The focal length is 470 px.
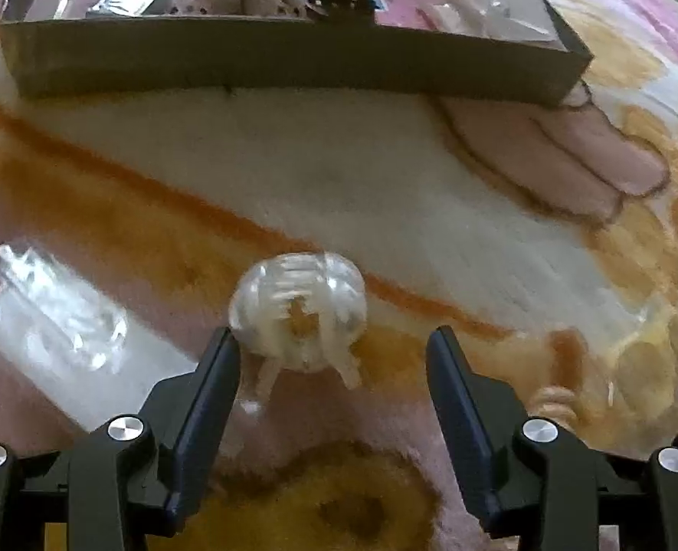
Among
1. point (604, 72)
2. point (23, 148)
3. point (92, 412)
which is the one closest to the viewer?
point (92, 412)

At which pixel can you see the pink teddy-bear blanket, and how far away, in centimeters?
(40, 229), 14.2 centimeters

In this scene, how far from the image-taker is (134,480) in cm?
6.8

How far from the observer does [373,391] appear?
0.140 metres

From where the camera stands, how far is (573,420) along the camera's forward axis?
0.440ft

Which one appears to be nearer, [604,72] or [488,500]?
[488,500]

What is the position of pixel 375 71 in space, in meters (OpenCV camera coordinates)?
(0.017, -0.093, 0.201)

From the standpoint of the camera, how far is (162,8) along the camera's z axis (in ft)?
0.606

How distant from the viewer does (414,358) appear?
149mm

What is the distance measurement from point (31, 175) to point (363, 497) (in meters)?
0.163

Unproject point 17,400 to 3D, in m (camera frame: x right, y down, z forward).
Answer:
(-0.093, 0.039, 0.112)

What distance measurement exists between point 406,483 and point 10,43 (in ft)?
0.710

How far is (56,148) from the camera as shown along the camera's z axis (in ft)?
0.523

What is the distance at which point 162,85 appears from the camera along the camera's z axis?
183 mm

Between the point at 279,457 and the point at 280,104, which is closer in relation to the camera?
the point at 279,457

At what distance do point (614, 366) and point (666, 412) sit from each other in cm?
3.2

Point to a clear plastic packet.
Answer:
(48, 309)

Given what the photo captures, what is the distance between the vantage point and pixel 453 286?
167 mm

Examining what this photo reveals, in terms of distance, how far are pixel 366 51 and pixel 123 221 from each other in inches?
4.87

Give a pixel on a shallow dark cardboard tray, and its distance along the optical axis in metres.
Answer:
(293, 68), 0.191 metres
